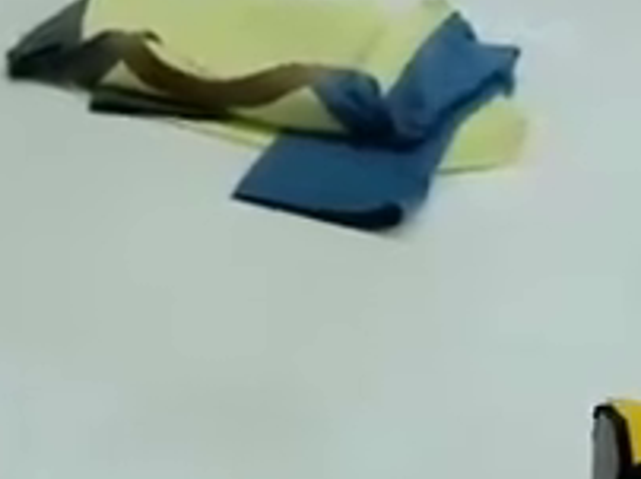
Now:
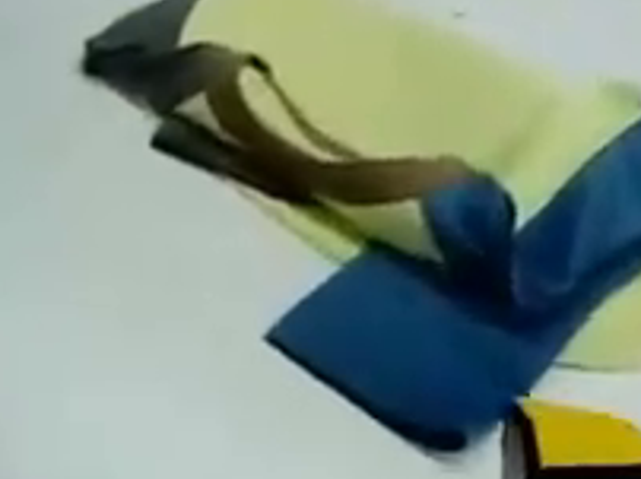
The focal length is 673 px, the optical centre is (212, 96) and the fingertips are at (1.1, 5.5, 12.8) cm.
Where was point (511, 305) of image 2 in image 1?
[397, 139]
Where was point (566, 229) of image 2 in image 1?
[417, 88]
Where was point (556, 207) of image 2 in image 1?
[407, 77]
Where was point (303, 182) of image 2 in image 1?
[216, 102]
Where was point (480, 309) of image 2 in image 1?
[377, 146]
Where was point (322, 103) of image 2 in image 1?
[204, 52]
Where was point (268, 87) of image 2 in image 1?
[164, 49]
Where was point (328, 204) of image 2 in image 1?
[241, 113]
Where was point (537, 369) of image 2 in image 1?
[427, 171]
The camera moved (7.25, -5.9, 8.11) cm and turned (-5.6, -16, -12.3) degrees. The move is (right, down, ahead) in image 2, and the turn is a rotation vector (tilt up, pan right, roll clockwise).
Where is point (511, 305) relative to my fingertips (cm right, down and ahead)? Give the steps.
In image 1: (397, 139)
Lens distortion: too large to triangulate
Depth ≈ 22.8 cm
Right of the camera ≈ 11.3 cm
Down from the camera ≈ 7.9 cm
Offset = (right, down, depth) − fingertips = (11.3, 7.9, 22.8) − (1.1, 5.5, 12.8) = (10.2, 2.4, 10.0) cm
Between the fingers? no
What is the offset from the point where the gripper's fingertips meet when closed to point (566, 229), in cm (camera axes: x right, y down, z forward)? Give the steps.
In image 1: (417, 88)
Lens distortion: too large to triangulate
Depth ≈ 24.7 cm
Right of the camera ≈ 14.6 cm
Down from the camera ≈ 5.5 cm
Offset = (right, down, depth) − fingertips = (14.6, 5.5, 24.7) − (1.1, 5.5, 12.8) = (13.5, 0.0, 11.9) cm
Between the fingers? no
